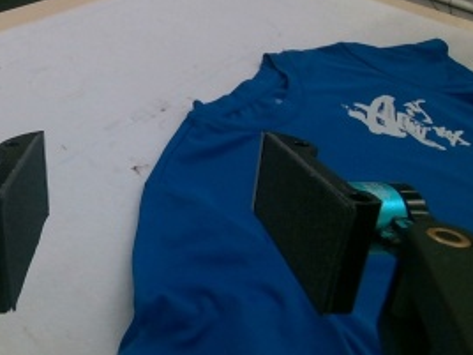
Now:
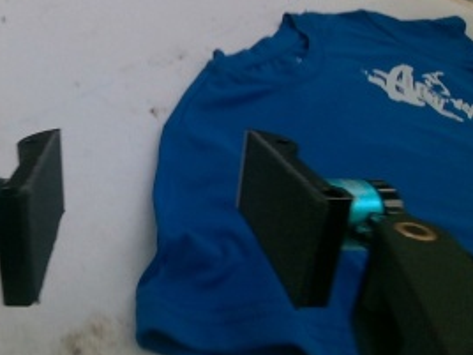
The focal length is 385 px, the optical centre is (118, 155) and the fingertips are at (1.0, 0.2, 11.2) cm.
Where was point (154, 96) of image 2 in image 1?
[137, 152]
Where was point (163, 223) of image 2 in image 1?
[140, 285]
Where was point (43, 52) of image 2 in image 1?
[32, 117]
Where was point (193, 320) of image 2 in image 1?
out of view
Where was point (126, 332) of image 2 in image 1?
out of view
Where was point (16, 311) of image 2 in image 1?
out of view
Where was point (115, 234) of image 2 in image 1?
[98, 297]
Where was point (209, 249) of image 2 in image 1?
[186, 309]
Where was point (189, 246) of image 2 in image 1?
[166, 307]
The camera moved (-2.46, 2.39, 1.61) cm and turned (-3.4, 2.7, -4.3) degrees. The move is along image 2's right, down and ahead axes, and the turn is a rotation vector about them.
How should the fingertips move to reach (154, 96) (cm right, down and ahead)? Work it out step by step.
Same point in image 1: (137, 152)
Lens distortion: small
Corrected for the turn = (137, 152) rotated by (3.4, -2.7, 4.3) degrees = (120, 130)
Shift in x = 120 - 154 = -34 px
Pixels from centre = 120 - 118 = 2 px
Depth = (focal length * move right - pixels from centre * move ahead) / shift = (385 * (-2.46) - 2 * 1.61) / (-34) = (-947.1 - 3.22) / (-34) = -950.32 / (-34) = 28.0 cm
Right of the camera = (x - centre x) * depth / focal length = (154 - 118) * 28.0 / 385 = 2.6 cm
Down from the camera = (y - centre y) * depth / focal length = (96 - 155) * 28.0 / 385 = -4.3 cm
Offset = (right, down, depth) - fingertips = (2.6, -4.3, 28.0) - (1.0, 0.2, 11.2) = (1.6, -4.5, 16.8) cm
Would the fingertips close on that exact spot? no
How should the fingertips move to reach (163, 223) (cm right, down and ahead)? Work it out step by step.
Same point in image 1: (140, 285)
Lens distortion: small
Corrected for the turn = (140, 285) rotated by (3.4, -2.7, 4.3) degrees = (113, 260)
Shift in x = 113 - 163 = -50 px
Pixels from centre = 113 - 118 = -5 px
Depth = (focal length * move right - pixels from centre * move ahead) / shift = (385 * (-2.46) - (-5) * 1.61) / (-50) = (-947.1 - (-8.05)) / (-50) = -939.05 / (-50) = 18.8 cm
Right of the camera = (x - centre x) * depth / focal length = (163 - 118) * 18.8 / 385 = 2.2 cm
Down from the camera = (y - centre y) * depth / focal length = (223 - 155) * 18.8 / 385 = 3.3 cm
Offset = (right, down, depth) - fingertips = (2.2, 3.3, 18.8) - (1.0, 0.2, 11.2) = (1.2, 3.1, 7.6) cm
Would the fingertips close on that exact spot? no
